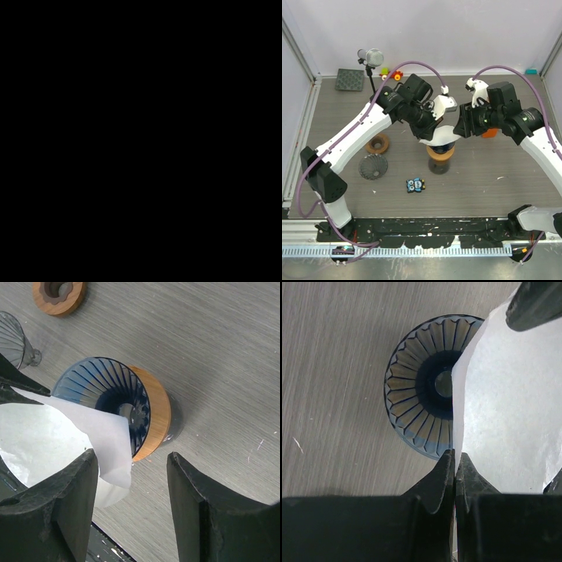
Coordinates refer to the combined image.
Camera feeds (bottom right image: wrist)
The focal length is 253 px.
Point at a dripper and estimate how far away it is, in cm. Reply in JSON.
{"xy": [424, 387], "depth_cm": 20.8}
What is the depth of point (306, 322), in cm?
31.4
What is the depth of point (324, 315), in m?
0.314
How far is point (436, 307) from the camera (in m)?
0.330
